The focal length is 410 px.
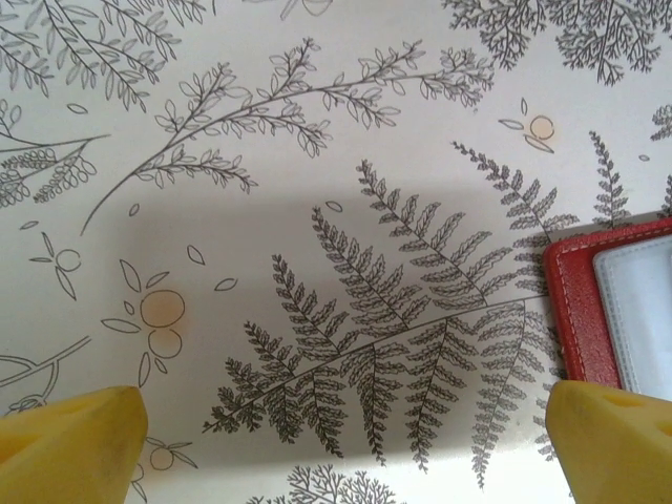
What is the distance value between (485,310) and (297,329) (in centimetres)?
5.6

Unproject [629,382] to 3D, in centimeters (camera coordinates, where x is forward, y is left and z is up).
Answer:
(11.7, -8.4, -3.8)

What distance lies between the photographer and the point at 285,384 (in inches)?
4.70

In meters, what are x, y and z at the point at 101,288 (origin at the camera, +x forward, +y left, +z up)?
(0.118, 0.069, -0.010)

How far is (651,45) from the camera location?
12.6cm

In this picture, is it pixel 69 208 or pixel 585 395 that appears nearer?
pixel 585 395

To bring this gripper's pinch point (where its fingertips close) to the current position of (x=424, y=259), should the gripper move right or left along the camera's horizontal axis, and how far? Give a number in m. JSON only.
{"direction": "right", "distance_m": 0.024}

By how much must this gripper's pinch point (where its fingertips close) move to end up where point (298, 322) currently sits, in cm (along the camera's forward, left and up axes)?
(2.6, 1.4, 1.4)

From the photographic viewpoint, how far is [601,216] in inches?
4.90

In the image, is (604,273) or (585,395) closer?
(585,395)

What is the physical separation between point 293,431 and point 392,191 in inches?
3.00

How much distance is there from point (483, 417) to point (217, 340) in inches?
3.23

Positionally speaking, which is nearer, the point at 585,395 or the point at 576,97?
the point at 585,395

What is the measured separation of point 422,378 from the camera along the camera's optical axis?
12.1 cm

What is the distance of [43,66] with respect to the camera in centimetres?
11.8

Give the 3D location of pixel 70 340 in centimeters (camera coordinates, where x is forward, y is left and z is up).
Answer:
(11.7, 7.8, -2.5)

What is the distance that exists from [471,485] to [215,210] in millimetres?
112

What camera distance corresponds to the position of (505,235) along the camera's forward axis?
123 mm

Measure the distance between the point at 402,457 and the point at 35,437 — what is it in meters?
0.092

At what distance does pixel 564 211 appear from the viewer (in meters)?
0.124

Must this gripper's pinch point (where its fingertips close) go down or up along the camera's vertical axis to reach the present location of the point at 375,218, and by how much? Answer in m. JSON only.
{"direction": "up", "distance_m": 0.044}

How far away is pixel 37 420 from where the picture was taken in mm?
74

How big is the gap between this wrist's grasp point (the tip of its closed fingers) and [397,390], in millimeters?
32

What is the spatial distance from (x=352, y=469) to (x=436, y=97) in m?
0.114

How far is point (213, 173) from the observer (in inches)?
4.71
